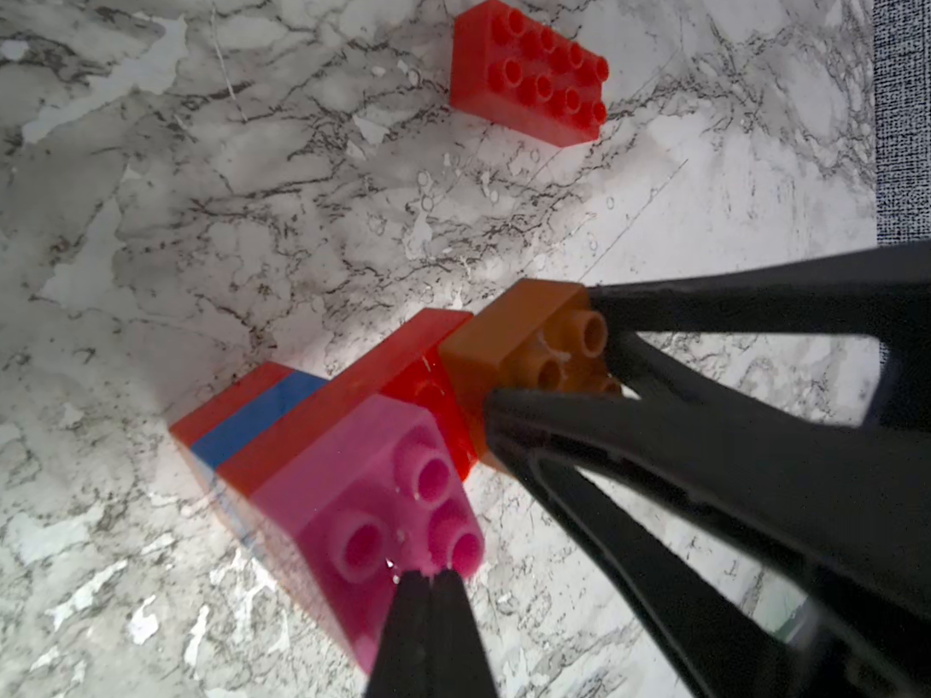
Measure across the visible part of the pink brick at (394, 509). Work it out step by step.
Physical size ≈ 2.7 cm
Opposite edges: (314, 578), (451, 462)
Apparent size = √((451 − 314)² + (578 − 462)²) = 180 px
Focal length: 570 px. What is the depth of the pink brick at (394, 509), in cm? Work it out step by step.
Distance from the camera = focal length × physical size / apparent size = 570 × 2.7 / 180 = 8.6 cm
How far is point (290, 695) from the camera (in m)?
0.165
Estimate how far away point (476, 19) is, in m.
0.190
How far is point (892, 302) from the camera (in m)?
0.096
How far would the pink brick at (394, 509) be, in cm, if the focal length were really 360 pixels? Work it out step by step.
Distance from the camera = focal length × physical size / apparent size = 360 × 2.7 / 180 = 5.4 cm
